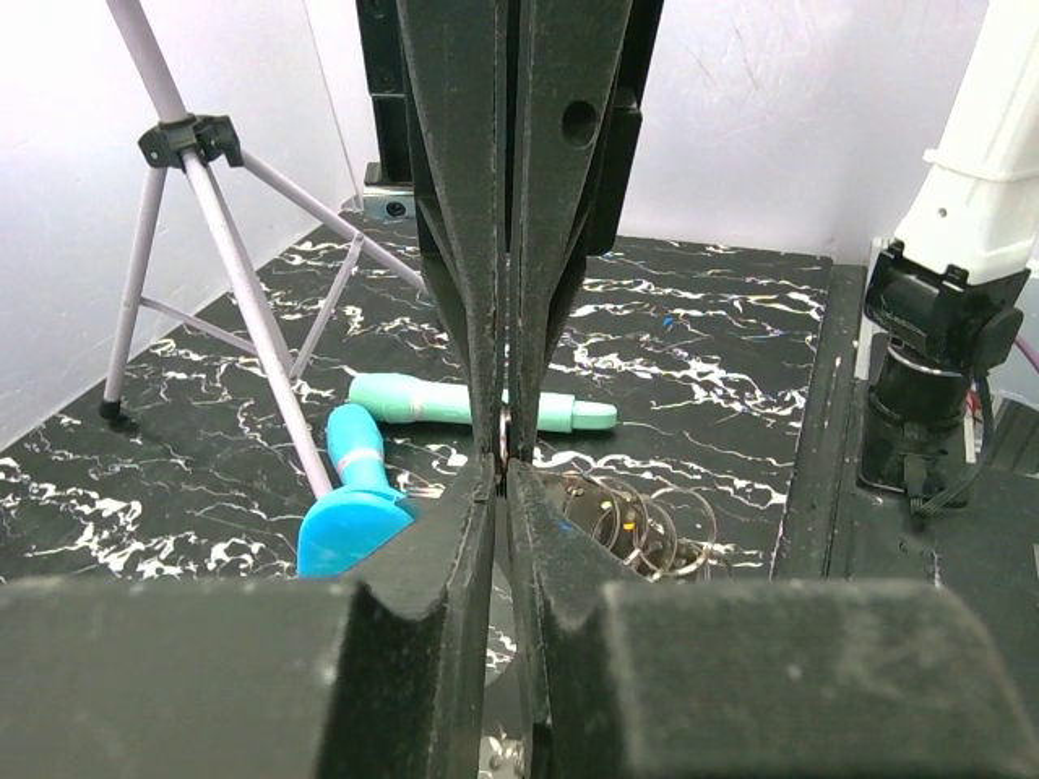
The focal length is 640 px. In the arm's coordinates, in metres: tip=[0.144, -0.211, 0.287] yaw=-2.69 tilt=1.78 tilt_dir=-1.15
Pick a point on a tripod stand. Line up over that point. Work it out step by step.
Tripod stand: at (185, 142)
Where the gripper would land: (499, 472)
Gap right in the image ≈ -0.222 m
Gap up in the image ≈ 0.343 m
Image right, in the arm's axes = (cos(yaw), sin(yaw)) = (cos(-2.69), sin(-2.69)) = (-0.900, -0.436)
Image up, in the arm's axes = (-sin(yaw), cos(yaw)) = (0.436, -0.900)
Move = gap right · image right + gap up · image up = -0.222 · (-0.900, -0.436) + 0.343 · (0.436, -0.900) = (0.349, -0.212) m
Target = tip + move = (0.144, -0.211) + (0.349, -0.212) = (0.493, -0.423) m
Length of the move = √(0.349² + (-0.212)²) = 0.408 m
Lined up before moving (within 0.02 m)? 0.408 ≥ 0.02, so no
